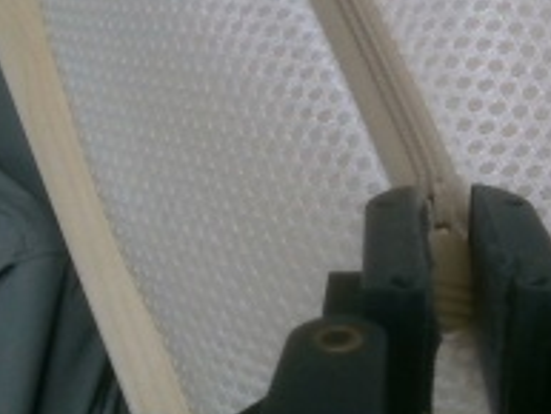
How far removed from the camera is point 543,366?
0.07 meters

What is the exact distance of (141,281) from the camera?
0.544 ft

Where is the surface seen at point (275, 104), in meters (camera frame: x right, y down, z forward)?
(0.000, -0.022, 0.133)

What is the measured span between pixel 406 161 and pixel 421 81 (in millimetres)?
27

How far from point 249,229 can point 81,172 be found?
0.08 meters

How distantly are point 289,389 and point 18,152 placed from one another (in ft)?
0.82

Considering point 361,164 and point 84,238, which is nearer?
point 361,164

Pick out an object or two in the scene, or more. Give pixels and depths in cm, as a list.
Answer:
- zipper slider [446,269]: 9.7 cm

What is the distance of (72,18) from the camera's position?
7.21 inches

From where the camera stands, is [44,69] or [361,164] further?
[44,69]

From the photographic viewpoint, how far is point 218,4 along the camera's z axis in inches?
6.14

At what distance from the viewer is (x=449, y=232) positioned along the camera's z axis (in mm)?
102

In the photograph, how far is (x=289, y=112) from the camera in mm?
130

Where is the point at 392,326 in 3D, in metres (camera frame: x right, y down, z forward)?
(0.014, 0.015, 0.075)

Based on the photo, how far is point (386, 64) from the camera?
137mm

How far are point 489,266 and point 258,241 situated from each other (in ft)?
0.17

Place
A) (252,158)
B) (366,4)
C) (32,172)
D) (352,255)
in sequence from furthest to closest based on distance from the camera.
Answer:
(32,172)
(366,4)
(252,158)
(352,255)

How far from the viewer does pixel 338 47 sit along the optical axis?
13.9cm
